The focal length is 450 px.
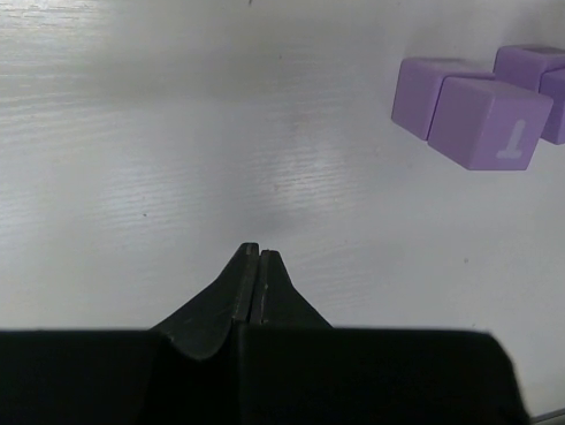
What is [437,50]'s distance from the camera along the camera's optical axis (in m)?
0.211

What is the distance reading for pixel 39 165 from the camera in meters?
0.184

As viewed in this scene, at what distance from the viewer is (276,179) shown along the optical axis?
219 mm

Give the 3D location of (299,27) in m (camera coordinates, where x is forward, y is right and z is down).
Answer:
(0.188, 0.007, -0.078)

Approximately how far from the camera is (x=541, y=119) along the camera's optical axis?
17.0cm

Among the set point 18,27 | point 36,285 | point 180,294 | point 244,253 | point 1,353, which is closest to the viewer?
point 1,353

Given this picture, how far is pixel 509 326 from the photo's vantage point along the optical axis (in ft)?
1.091

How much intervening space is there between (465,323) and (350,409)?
31.7 centimetres

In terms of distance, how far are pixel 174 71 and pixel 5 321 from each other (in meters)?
0.145

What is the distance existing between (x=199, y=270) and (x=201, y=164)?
5.8 cm

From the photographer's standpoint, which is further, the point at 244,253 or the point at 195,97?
the point at 195,97

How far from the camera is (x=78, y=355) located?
33mm

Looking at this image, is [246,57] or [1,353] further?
[246,57]

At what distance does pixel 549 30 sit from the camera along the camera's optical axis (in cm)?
22.3

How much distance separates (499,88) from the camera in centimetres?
17.4

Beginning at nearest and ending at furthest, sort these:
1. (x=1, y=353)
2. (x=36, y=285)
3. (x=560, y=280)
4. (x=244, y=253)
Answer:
(x=1, y=353)
(x=244, y=253)
(x=36, y=285)
(x=560, y=280)

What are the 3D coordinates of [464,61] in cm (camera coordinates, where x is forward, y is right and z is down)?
(21.7, 8.8, -7.3)

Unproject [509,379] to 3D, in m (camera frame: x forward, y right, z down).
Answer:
(0.033, 0.016, 0.012)

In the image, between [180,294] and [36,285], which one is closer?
[36,285]

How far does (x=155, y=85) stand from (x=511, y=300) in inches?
10.88

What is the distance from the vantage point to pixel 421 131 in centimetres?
19.8

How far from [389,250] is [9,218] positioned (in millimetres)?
194
